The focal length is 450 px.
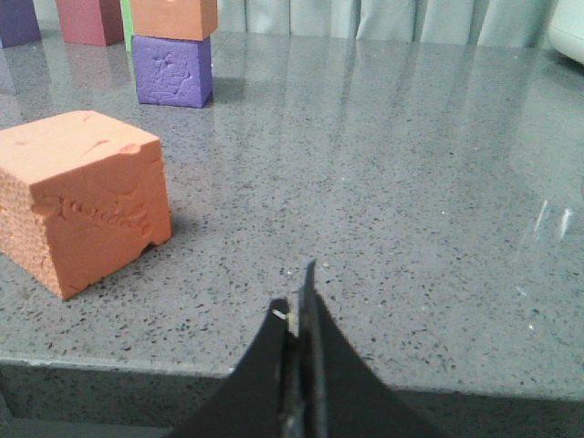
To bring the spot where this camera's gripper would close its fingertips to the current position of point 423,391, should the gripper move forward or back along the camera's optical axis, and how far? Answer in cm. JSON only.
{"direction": "forward", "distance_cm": 5.8}

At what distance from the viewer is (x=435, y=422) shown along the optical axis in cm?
18.0

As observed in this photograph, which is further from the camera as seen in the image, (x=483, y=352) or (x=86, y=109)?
(x=86, y=109)

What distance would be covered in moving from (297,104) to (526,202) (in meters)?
0.23

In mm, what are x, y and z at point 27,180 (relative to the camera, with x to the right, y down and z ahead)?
(-100, -11, 174)

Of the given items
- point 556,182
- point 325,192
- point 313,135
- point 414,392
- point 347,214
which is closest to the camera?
point 414,392

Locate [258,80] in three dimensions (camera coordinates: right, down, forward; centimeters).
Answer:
(-3.4, -14.3, 50.3)

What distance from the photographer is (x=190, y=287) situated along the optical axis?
21.5 centimetres

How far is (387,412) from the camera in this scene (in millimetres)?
66

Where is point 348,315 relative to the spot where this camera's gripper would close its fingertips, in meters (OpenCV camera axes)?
(0.024, 0.017, 0.088)

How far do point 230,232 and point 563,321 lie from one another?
170mm

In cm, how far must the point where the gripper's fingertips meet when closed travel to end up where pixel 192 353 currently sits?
8.3

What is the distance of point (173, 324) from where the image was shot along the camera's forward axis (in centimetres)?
19.5

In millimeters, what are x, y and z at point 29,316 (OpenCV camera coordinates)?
(-112, 46, 196)

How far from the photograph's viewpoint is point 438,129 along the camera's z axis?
40.3 centimetres

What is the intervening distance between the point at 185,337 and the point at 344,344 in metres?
0.12

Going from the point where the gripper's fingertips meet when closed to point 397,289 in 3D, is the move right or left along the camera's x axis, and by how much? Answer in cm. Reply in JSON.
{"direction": "right", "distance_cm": 5.0}

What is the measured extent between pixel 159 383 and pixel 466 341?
129 millimetres

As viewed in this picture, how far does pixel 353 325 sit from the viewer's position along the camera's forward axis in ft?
0.66

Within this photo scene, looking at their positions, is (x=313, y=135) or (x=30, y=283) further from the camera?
(x=313, y=135)

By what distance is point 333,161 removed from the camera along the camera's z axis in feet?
1.11

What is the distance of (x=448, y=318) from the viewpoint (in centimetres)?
20.5

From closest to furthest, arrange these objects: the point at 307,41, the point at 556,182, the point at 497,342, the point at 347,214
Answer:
the point at 497,342, the point at 347,214, the point at 556,182, the point at 307,41

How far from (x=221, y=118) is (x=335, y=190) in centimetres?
15.2

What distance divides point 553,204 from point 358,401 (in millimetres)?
283

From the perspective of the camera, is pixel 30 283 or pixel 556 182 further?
pixel 556 182

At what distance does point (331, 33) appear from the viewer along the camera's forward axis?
711mm
